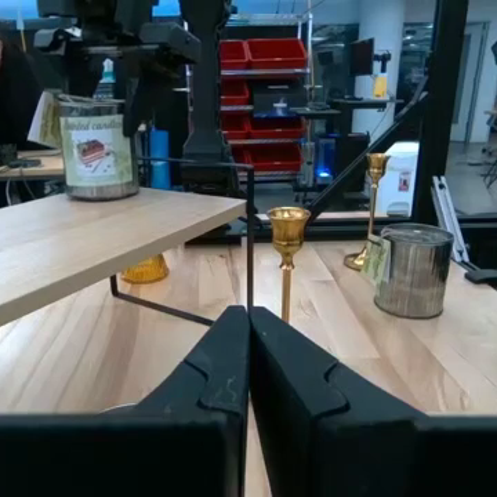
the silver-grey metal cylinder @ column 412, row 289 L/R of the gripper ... right
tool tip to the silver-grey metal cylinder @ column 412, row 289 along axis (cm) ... 35.7
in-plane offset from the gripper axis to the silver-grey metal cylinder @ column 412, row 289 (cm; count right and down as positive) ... (21.6, 15.2)
